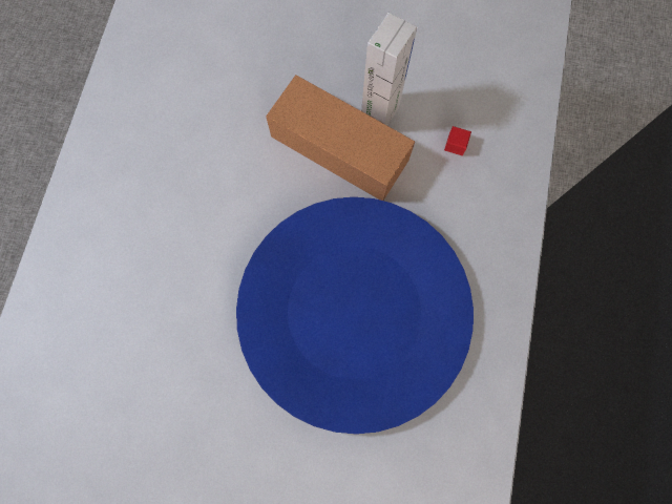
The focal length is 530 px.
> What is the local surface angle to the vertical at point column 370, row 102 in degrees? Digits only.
0
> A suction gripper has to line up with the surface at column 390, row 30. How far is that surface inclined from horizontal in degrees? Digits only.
0
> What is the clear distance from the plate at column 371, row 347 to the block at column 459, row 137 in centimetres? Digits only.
9.3
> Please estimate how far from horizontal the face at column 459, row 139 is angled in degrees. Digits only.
2
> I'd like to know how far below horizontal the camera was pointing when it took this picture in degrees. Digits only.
76
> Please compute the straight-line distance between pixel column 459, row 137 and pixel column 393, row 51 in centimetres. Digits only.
16.1
